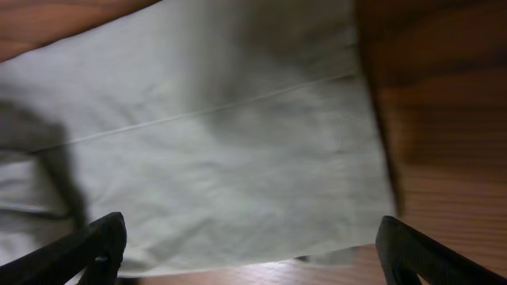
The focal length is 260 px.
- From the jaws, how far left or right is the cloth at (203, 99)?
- 2.6 cm to the left
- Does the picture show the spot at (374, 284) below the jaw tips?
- yes
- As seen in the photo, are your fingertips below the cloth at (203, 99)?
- yes
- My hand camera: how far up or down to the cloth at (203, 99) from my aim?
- 3.4 cm up
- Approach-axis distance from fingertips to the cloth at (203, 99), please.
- 6.5 cm
